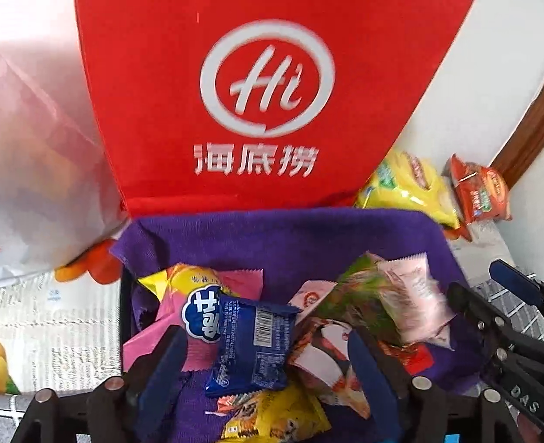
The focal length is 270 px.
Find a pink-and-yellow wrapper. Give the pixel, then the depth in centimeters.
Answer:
[203,300], 14.4 centimeters

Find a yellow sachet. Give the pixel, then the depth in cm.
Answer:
[272,423], 12.8 cm

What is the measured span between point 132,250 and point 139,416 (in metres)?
0.161

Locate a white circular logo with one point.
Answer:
[264,87]

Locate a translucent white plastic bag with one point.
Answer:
[3,153]

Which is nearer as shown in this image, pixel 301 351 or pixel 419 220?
pixel 301 351

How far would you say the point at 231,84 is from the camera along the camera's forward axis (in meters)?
0.149

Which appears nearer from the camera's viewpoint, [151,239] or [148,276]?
[148,276]

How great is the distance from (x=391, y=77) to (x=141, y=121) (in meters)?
0.168

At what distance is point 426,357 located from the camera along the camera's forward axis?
0.624 feet

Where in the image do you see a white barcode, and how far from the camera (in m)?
(263, 328), 0.150 m

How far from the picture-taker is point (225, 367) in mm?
133

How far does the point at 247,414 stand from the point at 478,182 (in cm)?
49.1

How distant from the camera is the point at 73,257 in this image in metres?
0.208

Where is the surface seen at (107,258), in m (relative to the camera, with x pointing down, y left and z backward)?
(0.031, 0.160, -0.222)

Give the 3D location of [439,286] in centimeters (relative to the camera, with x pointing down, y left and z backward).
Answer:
(6.6, -19.0, -25.1)

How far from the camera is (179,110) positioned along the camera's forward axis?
0.155 meters

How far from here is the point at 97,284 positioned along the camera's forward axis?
0.204 meters

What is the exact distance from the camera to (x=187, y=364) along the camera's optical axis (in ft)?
0.441

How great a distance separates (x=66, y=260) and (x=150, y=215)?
10.2 centimetres

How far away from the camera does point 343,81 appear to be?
15.6 centimetres

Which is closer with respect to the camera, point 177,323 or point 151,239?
point 177,323
